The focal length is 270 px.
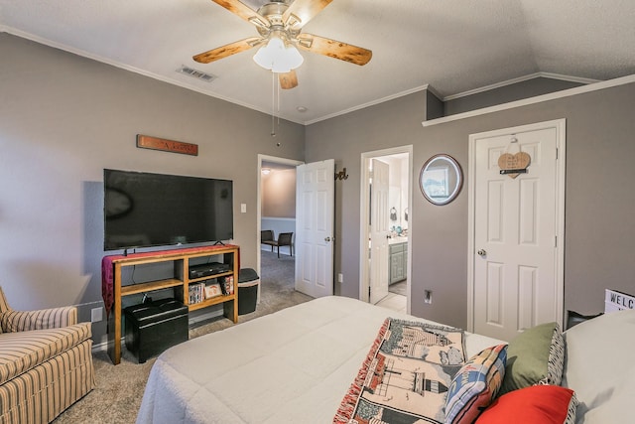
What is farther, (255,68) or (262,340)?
(255,68)

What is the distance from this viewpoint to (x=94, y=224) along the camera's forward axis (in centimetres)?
257

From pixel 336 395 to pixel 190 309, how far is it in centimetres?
226

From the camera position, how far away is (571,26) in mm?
1899

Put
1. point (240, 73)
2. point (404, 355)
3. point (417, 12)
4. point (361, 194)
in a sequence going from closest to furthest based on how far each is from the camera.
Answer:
point (404, 355)
point (417, 12)
point (240, 73)
point (361, 194)

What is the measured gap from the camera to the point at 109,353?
99.3 inches

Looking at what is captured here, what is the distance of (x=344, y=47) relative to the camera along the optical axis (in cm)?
185

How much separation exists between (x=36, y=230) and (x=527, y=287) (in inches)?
174

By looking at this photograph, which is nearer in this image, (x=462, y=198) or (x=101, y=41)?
(x=101, y=41)

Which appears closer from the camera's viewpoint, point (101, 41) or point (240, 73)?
point (101, 41)

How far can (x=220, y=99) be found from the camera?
3.45m

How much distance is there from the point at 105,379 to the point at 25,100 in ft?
7.83

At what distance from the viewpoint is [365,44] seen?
2338 millimetres

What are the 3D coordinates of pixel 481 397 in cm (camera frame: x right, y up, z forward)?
(51, -58, 84)

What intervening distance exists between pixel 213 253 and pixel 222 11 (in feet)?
7.40

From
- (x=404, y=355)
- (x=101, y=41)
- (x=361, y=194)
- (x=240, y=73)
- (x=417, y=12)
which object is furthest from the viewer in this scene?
(x=361, y=194)

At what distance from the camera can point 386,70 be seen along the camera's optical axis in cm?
279

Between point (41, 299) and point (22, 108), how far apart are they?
63.4 inches

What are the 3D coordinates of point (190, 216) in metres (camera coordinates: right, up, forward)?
(-1.40, -0.06, 3.00)

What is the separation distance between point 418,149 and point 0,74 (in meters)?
3.91

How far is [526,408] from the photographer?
73cm

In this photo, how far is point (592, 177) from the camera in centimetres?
224

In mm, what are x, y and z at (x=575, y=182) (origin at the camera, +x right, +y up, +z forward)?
(2215, 255, 2314)
